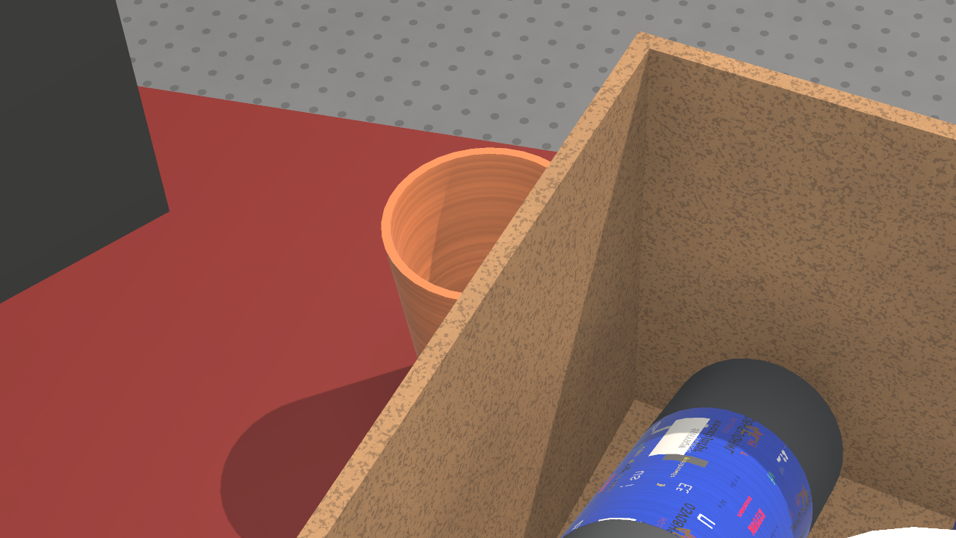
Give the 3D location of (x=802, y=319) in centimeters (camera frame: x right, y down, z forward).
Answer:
(10.3, 1.6, 54.8)

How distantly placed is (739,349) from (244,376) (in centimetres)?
18.7

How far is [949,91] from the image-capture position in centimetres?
166.2

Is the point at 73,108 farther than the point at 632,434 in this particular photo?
No

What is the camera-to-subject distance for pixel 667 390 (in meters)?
0.609

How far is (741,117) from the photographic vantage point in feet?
1.637

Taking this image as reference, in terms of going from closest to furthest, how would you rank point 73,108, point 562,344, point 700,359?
point 73,108 → point 562,344 → point 700,359

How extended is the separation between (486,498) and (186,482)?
15.6 centimetres

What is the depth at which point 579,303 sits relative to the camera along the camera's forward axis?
51.7 cm

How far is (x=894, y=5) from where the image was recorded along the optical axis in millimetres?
1749

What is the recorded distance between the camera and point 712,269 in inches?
21.72

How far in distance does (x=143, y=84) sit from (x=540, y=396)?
127.7cm

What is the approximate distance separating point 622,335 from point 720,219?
0.063 meters

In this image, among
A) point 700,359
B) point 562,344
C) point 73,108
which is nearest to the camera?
point 73,108

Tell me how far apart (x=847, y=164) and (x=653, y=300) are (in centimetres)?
10.5

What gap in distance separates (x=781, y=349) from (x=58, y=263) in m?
0.235

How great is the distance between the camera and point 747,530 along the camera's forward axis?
0.482m

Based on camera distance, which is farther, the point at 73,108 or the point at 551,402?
the point at 551,402

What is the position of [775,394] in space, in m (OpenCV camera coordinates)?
(0.094, 0.040, 0.544)

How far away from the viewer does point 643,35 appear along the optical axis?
19.72 inches

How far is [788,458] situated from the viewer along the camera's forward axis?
1.708ft

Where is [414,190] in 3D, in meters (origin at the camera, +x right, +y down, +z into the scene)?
(-0.021, -0.026, 0.578)

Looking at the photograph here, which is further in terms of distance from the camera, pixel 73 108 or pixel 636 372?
pixel 636 372
